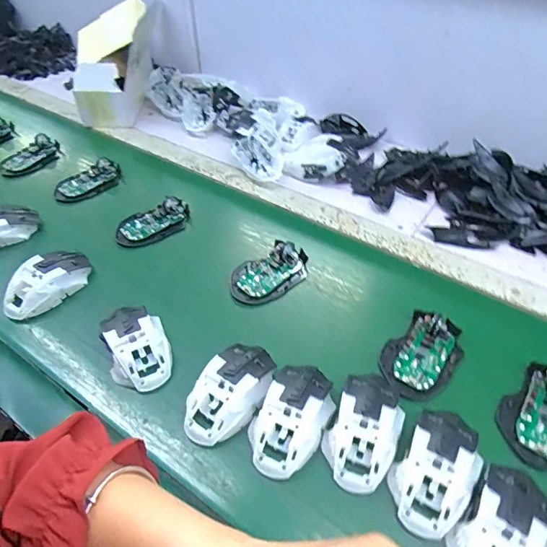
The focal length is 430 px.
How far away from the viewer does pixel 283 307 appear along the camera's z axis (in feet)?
1.80

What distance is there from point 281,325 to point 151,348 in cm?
15.6

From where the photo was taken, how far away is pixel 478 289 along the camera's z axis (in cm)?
57.1

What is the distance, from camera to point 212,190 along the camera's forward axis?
730 millimetres

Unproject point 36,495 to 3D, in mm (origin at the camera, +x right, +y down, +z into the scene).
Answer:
(-147, 138, 266)

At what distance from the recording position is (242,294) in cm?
55.4

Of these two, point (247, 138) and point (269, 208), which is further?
point (247, 138)

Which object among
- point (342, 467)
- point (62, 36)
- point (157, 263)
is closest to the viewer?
point (342, 467)

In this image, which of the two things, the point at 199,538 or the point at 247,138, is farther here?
the point at 247,138

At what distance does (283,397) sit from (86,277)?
0.32 m

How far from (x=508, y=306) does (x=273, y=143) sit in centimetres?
48.0

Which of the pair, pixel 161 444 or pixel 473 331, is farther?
pixel 473 331

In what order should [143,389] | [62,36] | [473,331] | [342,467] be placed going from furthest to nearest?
[62,36] > [473,331] > [143,389] > [342,467]

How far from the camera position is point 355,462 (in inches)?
15.68

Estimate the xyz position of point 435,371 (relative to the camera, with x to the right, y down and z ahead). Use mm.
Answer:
(177, 107, 469)

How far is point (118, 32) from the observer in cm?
88.3

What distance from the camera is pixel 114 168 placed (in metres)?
0.76

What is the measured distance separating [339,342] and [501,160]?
1.405ft

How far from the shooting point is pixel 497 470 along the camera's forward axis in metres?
0.38

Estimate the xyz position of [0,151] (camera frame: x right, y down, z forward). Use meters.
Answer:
(-0.510, -0.228, 0.802)

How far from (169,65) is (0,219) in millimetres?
600

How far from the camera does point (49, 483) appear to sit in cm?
27.1

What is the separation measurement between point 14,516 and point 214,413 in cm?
19.2
